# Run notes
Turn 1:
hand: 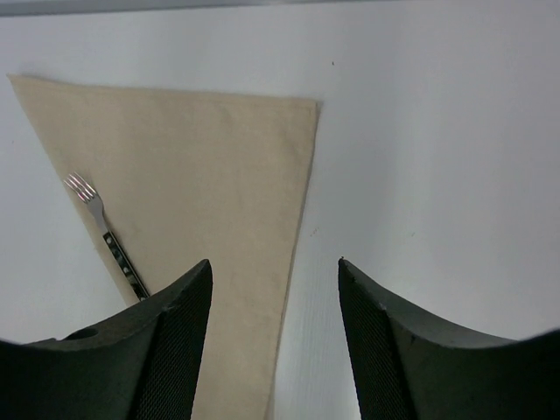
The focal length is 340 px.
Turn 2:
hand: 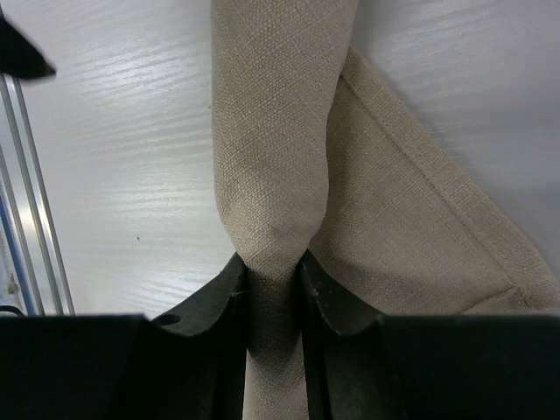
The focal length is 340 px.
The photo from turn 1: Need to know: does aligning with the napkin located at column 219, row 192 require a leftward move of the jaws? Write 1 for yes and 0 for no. 1
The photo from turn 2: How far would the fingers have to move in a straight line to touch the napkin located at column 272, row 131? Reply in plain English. From the end effector fingertips to the napkin located at column 272, row 131 it is 60 millimeters.
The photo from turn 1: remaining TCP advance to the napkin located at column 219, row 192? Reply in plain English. The napkin located at column 219, row 192 lies ahead of the gripper tips, along the gripper axis, by 217 millimeters.
